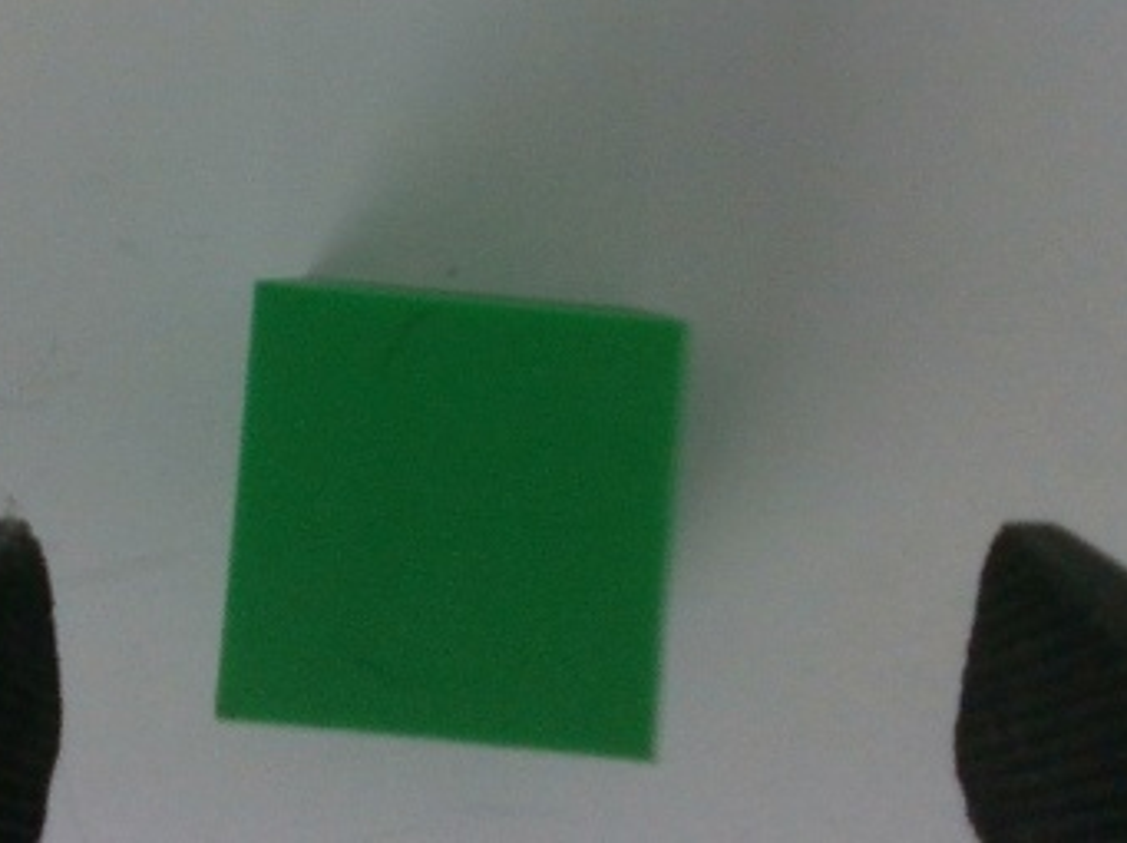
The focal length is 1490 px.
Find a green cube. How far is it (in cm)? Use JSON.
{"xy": [451, 517], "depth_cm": 16.5}
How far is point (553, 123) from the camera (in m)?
0.21
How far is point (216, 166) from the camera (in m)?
0.21
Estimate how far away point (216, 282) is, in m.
0.21
